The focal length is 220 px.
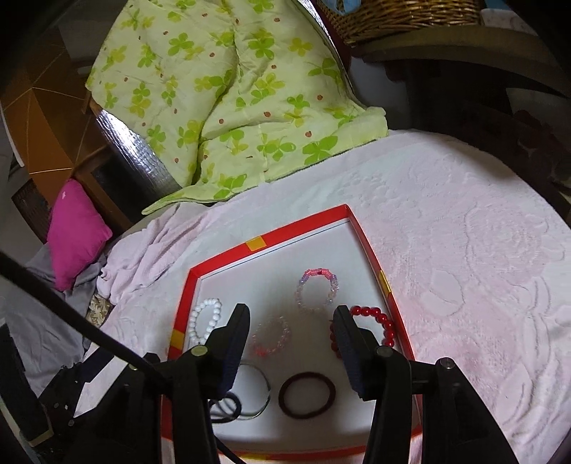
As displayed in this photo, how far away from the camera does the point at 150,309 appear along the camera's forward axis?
0.38m

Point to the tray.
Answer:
(296, 227)

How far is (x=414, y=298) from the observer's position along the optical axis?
0.19 meters

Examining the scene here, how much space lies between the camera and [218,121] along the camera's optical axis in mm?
595

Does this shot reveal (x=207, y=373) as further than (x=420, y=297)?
No

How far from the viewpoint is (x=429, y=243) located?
8.51 inches

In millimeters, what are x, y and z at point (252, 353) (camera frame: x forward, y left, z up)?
(214, 40, -109)

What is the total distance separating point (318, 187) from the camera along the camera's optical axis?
1.281ft

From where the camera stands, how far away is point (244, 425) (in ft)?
0.53

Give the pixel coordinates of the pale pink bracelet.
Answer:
(262, 352)

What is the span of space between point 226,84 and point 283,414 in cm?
83.5

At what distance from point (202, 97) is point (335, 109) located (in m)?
0.43

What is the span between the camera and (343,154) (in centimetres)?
44.9

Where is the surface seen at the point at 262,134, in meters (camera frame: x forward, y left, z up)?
(0.583, 0.080, 0.347)

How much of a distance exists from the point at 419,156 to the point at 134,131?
95.8cm

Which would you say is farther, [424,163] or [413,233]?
[424,163]

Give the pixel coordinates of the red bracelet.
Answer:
(371,312)

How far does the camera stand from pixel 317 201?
36.0cm

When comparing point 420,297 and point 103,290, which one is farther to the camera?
point 103,290

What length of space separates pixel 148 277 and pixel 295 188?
42.4cm
